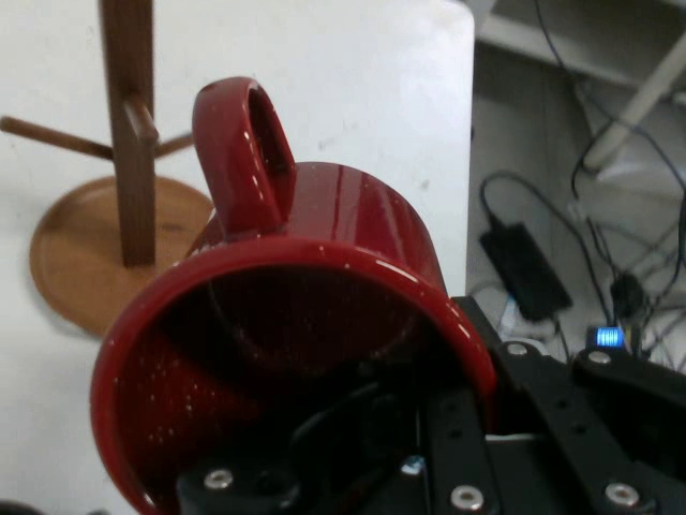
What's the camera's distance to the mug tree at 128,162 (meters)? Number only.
0.38
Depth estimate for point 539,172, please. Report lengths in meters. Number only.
1.42
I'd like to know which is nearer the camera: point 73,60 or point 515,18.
point 73,60
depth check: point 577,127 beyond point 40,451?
yes
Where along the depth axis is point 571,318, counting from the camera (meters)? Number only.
1.25
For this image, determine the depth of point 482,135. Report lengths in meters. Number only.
1.43
